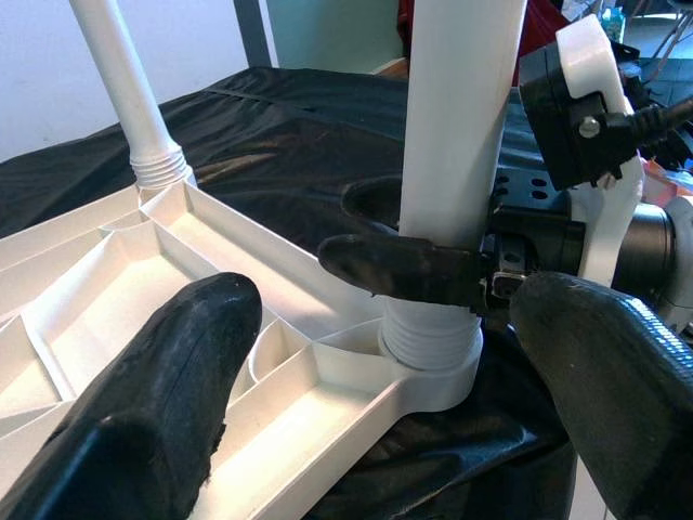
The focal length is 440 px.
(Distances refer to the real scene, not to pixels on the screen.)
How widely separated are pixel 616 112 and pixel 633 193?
28 millimetres

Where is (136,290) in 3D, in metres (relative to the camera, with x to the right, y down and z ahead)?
(-0.158, 0.023, 0.324)

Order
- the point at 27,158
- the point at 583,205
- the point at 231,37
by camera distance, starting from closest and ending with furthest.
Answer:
the point at 583,205 < the point at 27,158 < the point at 231,37

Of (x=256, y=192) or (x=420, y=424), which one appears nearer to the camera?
(x=420, y=424)

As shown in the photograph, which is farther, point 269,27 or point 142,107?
point 269,27

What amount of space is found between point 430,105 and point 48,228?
35.2 cm

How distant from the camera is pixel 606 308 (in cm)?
7.3

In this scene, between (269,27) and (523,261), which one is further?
(269,27)

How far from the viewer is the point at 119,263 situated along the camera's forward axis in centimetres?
35.5

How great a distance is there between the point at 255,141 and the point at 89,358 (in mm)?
340

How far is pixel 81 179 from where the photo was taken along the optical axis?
48.8 centimetres

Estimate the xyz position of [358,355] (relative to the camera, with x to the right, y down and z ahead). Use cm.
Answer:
(0.4, 4.7, 21.7)

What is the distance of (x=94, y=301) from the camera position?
0.32 m

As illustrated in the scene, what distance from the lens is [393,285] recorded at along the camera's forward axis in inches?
7.06

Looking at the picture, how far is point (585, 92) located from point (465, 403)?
156 mm

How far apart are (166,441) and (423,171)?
0.14 metres

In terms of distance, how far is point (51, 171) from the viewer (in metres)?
0.51

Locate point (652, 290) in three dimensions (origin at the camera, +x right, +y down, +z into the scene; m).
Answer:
(0.120, 0.012, 0.174)

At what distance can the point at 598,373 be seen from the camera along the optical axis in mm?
72

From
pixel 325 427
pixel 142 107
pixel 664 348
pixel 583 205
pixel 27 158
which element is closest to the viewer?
pixel 664 348

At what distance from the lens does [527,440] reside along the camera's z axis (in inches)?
8.43

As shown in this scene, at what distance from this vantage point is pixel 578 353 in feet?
0.25

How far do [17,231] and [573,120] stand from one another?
449mm
